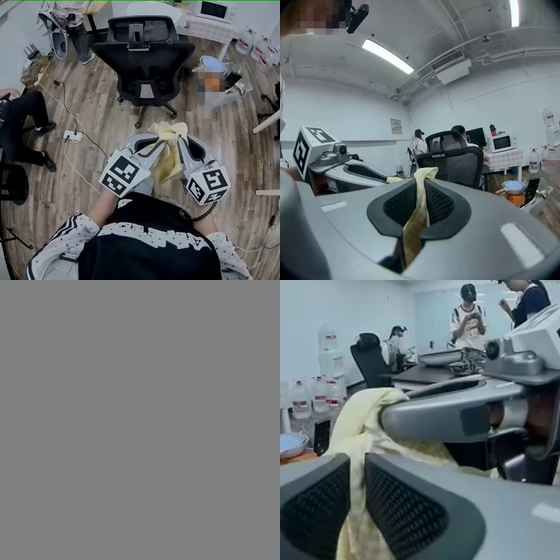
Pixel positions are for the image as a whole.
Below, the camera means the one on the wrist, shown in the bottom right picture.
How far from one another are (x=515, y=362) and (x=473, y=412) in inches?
2.31

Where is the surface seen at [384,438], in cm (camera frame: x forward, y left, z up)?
(14.5, 2.6, -1.4)

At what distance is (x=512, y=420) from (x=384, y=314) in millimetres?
5188

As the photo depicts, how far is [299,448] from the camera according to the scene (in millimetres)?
1141

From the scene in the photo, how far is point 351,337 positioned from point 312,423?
2080 millimetres

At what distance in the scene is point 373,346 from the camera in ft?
6.160

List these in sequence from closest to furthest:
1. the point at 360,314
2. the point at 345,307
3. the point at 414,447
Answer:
the point at 414,447 → the point at 345,307 → the point at 360,314

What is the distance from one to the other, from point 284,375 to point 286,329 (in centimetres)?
70.0

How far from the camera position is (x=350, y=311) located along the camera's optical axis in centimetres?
317.7

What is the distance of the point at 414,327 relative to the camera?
5633 millimetres

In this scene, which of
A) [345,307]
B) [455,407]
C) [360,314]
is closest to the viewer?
[455,407]

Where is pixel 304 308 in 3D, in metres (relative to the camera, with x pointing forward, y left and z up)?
(2.196, 1.721, 1.678)

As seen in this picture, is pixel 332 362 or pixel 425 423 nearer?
pixel 425 423

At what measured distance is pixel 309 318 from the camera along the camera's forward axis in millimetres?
2355

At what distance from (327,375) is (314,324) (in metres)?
0.899

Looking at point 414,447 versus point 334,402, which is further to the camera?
point 334,402

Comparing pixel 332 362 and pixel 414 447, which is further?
pixel 332 362

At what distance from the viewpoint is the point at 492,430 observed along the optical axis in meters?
0.142

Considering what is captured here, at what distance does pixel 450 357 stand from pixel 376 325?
3355mm

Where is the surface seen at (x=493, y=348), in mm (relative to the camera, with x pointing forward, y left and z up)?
(180, -74, 64)

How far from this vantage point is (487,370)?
193 mm

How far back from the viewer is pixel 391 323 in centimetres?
492.0

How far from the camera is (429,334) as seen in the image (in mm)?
5536
